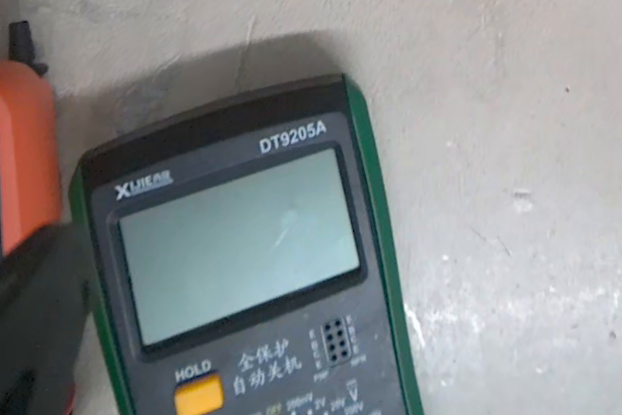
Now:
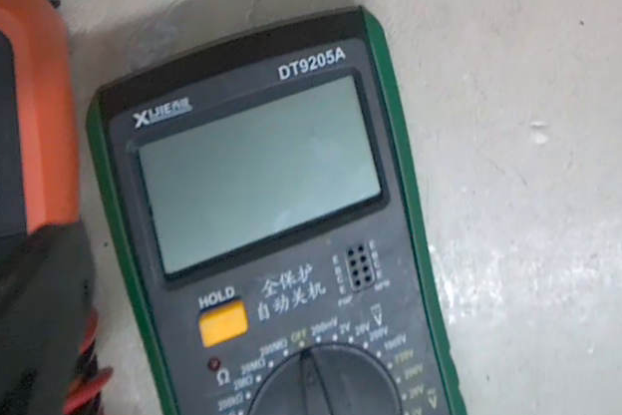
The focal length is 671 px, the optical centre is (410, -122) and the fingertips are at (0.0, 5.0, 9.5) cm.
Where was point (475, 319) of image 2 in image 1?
[454, 389]
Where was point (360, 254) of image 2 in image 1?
[337, 329]
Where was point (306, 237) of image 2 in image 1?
[283, 311]
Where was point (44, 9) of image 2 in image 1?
[29, 81]
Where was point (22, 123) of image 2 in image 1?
[3, 200]
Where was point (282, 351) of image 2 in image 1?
out of view
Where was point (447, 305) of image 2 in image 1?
[425, 376]
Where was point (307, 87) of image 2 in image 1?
[288, 160]
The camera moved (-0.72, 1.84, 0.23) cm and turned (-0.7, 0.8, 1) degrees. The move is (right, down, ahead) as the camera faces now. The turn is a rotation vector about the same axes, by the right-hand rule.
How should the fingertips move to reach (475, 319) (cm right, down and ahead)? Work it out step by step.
In image 1: (454, 389)
Lens distortion: small, but non-square pixels can throw off triangulation
Depth by eye ≈ 21.9 cm
Right of the camera ≈ 2.2 cm
Down from the camera ≈ 13.6 cm
Offset = (right, down, depth) - fingertips = (2.2, 13.6, 21.9) - (0.0, 5.0, 9.5) = (2.2, 8.6, 12.4) cm
If I closed now, would that point be between the fingertips? no
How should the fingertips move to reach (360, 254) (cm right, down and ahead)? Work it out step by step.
In image 1: (337, 329)
Lens distortion: small, but non-square pixels can throw off triangulation
Depth by eye ≈ 19.0 cm
Right of the camera ≈ -1.4 cm
Down from the camera ≈ 10.0 cm
Offset = (right, down, depth) - fingertips = (-1.4, 10.0, 19.0) - (0.0, 5.0, 9.5) = (-1.4, 5.0, 9.5) cm
If I closed now, would that point be between the fingertips? no
